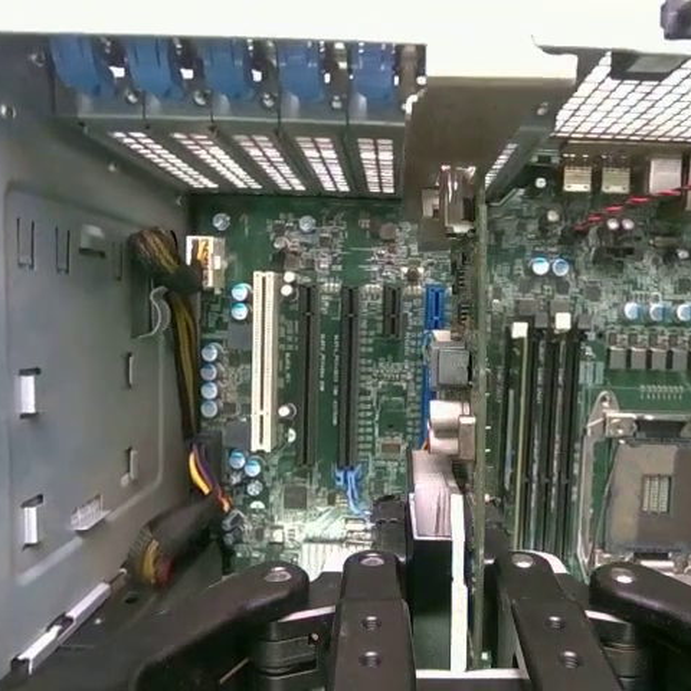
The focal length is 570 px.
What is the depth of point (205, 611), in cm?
8.9
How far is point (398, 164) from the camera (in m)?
0.215
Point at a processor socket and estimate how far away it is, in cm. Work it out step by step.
Location: (657, 490)
Edges: (652, 560), (658, 411)
Size in the image = √((658 - 652)² + (560 - 411)²) = 149 px
True size ≈ 7.8 cm
Distance = focal length · true size / size in the image = 570 · 7.8 / 149 = 29.8 cm
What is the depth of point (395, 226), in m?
0.277
